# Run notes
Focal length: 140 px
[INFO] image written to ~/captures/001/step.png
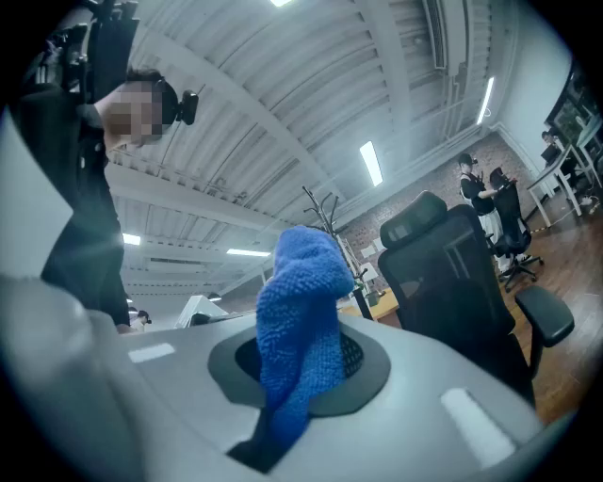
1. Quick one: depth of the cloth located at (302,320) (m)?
0.05m.
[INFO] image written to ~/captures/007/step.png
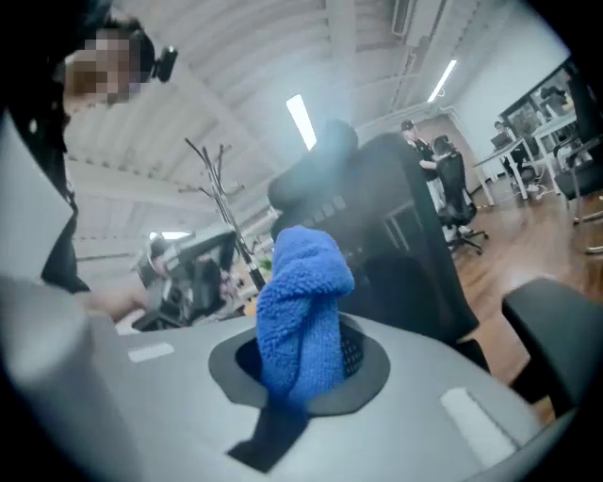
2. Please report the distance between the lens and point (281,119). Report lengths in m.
1.86m.
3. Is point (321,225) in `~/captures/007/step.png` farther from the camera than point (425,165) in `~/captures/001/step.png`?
No.
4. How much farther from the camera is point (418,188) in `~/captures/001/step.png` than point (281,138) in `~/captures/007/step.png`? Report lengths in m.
0.36m.
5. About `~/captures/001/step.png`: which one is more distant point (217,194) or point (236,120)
Point (217,194).
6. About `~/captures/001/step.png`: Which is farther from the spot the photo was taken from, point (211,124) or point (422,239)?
Point (211,124).
